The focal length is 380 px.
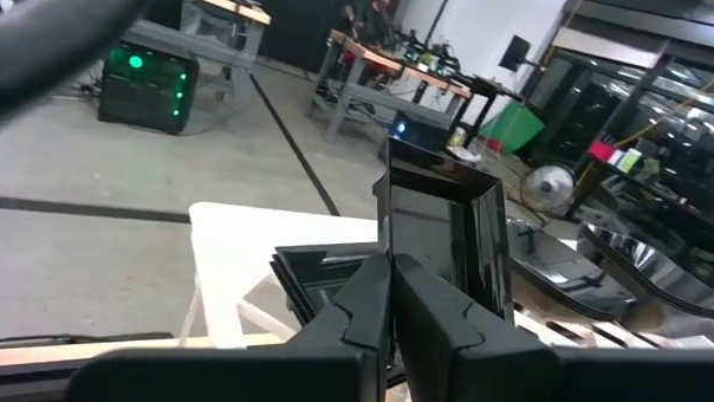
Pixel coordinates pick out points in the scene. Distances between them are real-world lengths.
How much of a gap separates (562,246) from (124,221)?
1.66 m

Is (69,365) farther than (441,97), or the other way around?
(441,97)

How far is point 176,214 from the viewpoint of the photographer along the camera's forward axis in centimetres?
168.2

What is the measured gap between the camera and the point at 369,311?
7.0 centimetres

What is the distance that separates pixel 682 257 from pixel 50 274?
4.52 meters

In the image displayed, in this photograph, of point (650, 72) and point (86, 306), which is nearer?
point (86, 306)

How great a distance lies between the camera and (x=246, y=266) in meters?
0.16

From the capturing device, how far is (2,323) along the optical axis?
3.325 feet

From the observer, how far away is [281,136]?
9.721ft

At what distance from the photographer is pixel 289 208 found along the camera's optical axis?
2.12 meters

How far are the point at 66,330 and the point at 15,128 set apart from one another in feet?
4.04

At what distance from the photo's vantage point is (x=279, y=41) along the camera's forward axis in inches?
148.44

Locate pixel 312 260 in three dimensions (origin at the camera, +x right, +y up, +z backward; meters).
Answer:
(-0.018, -0.025, -0.158)

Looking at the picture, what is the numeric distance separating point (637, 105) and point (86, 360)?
15.839 ft

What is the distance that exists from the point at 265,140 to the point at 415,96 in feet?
5.47

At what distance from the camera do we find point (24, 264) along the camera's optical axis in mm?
1188

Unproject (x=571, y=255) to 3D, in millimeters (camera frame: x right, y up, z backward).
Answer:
(140, -36, -247)

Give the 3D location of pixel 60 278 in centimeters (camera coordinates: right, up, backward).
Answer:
(-93.7, -24.5, -119.4)

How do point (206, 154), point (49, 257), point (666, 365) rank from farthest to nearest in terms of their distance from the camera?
1. point (206, 154)
2. point (49, 257)
3. point (666, 365)

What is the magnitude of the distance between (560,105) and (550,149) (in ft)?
1.66

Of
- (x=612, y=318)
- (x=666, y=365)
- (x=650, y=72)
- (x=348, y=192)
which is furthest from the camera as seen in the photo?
(x=650, y=72)

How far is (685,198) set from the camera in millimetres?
3333

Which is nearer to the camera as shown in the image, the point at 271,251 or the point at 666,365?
the point at 666,365
